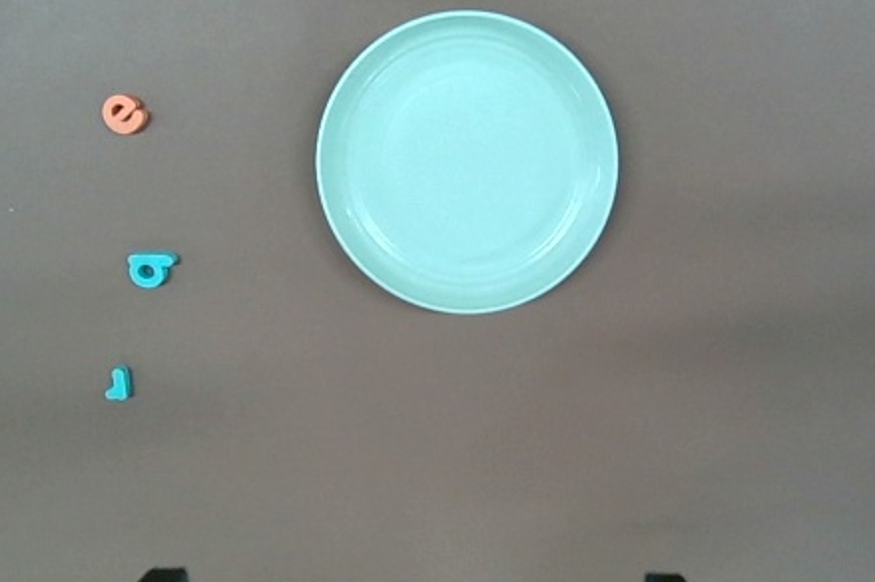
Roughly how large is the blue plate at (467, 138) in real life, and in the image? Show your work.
True size ≈ 19.8 cm
Edges: (467, 12), (467, 311)
Size in pixels = 311 - 12 = 299 px
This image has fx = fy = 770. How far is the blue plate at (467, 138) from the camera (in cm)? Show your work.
Distance = focal length · true size / size in pixels = 770 · 19.8 / 299 = 51.0 cm
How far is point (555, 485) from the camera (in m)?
0.611
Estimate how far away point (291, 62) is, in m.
0.512
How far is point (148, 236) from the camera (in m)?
0.548
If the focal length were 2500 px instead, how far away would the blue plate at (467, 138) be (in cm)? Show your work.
Distance = focal length · true size / size in pixels = 2500 · 19.8 / 299 = 165.6 cm
